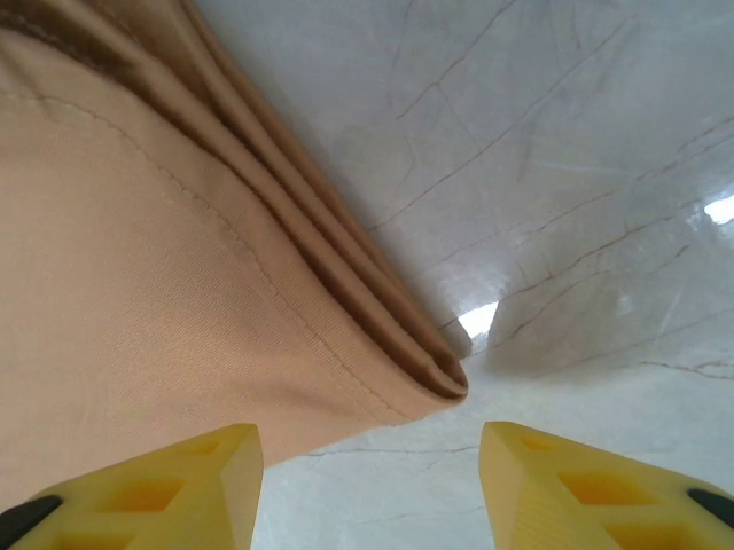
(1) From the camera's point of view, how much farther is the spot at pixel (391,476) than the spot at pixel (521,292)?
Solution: 41 mm
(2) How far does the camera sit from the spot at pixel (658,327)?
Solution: 85 mm
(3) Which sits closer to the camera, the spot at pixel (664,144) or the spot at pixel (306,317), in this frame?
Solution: the spot at pixel (664,144)
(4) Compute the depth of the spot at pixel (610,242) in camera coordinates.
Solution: 79 mm
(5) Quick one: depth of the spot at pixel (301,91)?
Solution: 78 mm
